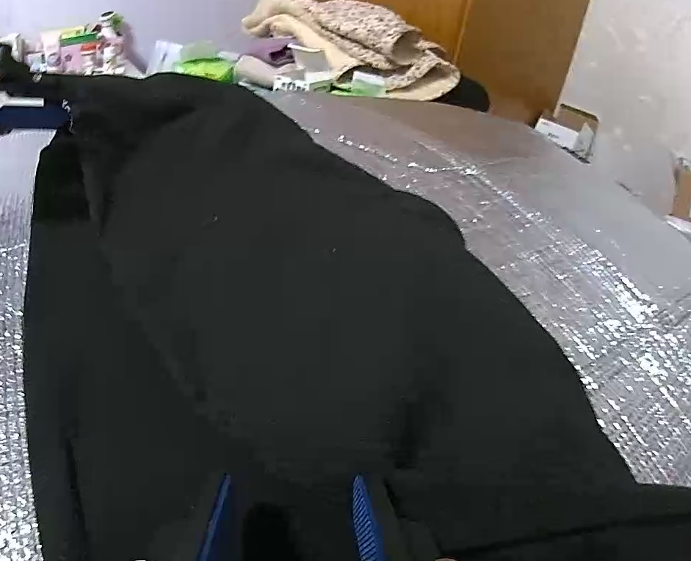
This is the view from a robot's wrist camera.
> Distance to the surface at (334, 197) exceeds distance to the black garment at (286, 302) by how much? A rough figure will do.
~0.08 meters
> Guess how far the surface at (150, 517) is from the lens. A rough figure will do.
~0.11 meters
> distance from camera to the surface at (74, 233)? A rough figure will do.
~0.23 meters
